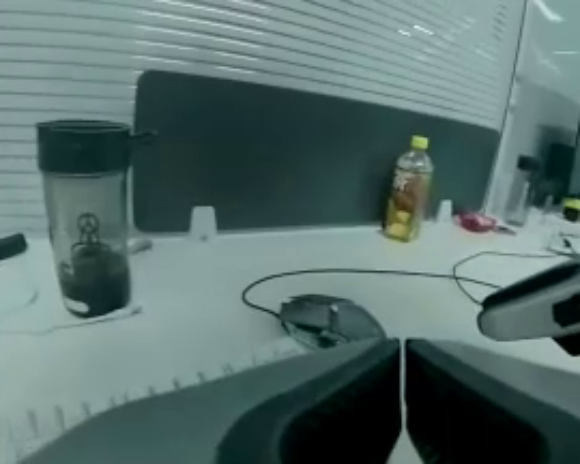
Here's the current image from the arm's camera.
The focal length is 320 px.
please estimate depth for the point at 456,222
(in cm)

73.5

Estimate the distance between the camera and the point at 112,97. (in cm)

45.9

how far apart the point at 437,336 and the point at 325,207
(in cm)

32.7

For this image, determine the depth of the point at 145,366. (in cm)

30.1

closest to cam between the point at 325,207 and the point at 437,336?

point at 437,336

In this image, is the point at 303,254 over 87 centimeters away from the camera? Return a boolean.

false

